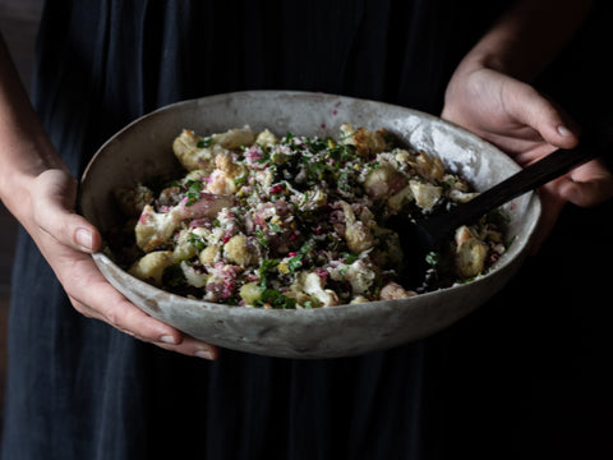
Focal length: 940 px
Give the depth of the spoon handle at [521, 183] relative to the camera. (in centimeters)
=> 63.3 centimeters
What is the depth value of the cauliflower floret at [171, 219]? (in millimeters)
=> 635 millimeters
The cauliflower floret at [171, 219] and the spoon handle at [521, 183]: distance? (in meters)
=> 0.236 meters
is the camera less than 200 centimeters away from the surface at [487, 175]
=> yes
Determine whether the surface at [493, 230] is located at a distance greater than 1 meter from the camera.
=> no
